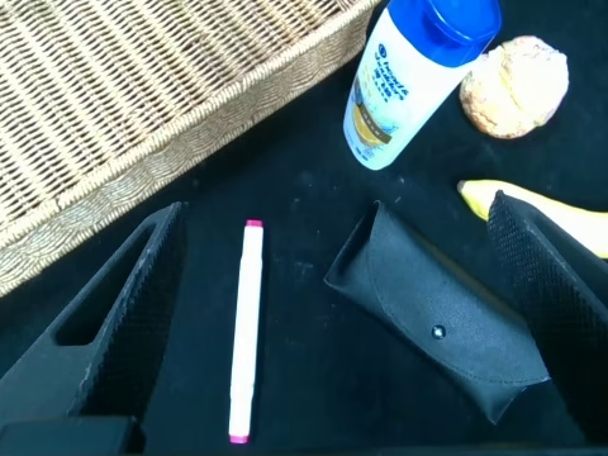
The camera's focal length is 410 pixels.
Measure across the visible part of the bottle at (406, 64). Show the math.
Physical size ≈ 5.4 cm
Edges: (371, 36), (447, 96)
Apparent size = sqrt((447 - 371)^2 + (96 - 36)^2) = 97 px
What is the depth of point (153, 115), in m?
0.314
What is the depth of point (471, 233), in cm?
32.5
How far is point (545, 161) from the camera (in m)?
0.343
